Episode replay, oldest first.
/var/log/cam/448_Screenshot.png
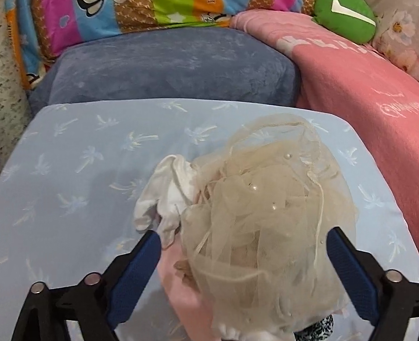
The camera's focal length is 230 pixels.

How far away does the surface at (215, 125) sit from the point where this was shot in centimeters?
Approximately 34.8cm.
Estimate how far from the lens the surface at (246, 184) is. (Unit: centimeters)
14.4cm.
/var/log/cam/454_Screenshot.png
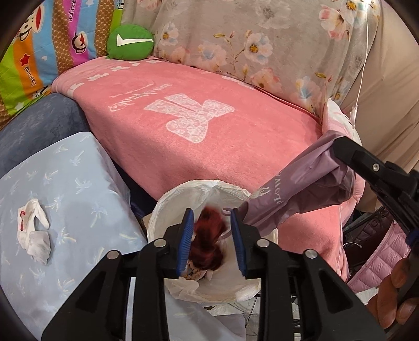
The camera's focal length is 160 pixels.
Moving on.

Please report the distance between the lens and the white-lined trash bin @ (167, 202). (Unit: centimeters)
Looks like 29.4cm.
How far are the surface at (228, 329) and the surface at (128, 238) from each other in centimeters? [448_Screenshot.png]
14.4cm or so.
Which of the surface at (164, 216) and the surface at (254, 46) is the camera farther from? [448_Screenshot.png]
the surface at (254, 46)
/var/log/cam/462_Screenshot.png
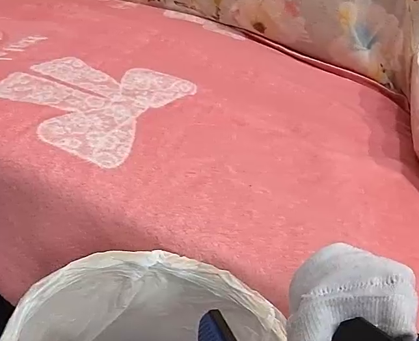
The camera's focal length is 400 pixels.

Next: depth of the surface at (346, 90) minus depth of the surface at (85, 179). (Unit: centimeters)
It's 43.0cm farther away.
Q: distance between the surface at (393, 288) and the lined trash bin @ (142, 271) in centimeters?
Estimated: 25.5cm.
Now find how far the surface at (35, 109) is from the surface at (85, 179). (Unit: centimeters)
It's about 12.7cm.
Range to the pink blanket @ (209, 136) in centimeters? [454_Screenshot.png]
It's about 40.6cm away.
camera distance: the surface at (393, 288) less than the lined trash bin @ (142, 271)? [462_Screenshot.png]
yes
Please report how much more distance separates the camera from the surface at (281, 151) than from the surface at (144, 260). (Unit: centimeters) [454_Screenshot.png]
38.9cm behind.
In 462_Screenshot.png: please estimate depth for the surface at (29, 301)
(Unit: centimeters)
About 27.2cm.
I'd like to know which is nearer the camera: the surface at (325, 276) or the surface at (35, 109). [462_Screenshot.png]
Looks like the surface at (325, 276).
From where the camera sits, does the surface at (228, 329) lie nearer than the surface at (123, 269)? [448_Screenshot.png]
no
